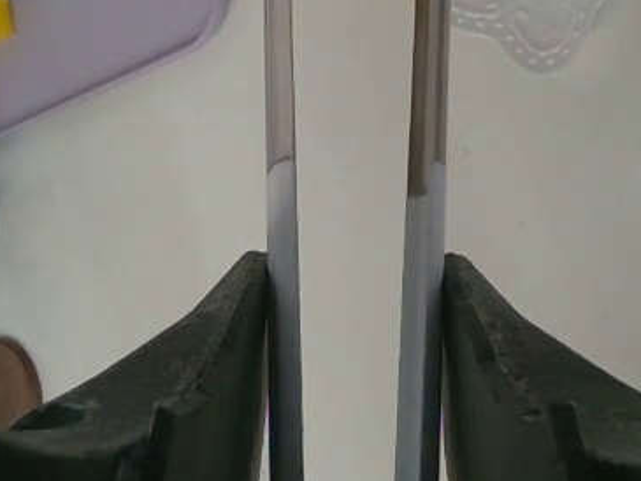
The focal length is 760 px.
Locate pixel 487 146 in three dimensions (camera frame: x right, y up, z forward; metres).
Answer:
(0.084, 0.047, 0.374)

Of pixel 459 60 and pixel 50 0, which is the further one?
pixel 50 0

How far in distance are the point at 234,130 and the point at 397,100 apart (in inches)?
4.51

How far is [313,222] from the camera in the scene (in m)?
0.438

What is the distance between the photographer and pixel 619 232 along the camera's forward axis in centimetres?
34.2

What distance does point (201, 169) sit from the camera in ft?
1.589

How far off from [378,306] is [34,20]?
348 mm

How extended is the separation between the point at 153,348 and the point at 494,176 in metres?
0.301

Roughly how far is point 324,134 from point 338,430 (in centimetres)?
16.8

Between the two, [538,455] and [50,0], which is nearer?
[538,455]

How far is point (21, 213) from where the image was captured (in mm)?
589

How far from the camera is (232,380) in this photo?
97mm

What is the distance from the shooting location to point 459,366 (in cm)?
11.5

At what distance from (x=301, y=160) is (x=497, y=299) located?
0.333 m

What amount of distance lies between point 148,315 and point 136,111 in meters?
0.137

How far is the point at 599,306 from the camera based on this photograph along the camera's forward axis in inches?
13.77

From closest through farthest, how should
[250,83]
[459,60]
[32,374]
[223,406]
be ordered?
[223,406]
[459,60]
[250,83]
[32,374]

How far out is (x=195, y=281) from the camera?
494mm

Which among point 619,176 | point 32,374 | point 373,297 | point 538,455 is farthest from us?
point 32,374

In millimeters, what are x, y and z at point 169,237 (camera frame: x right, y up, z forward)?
(-97, 3, 503)

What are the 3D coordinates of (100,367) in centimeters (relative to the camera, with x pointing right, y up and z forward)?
(-15.3, -8.8, 55.1)

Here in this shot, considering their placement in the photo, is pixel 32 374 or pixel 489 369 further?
pixel 32 374

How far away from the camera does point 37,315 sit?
588mm
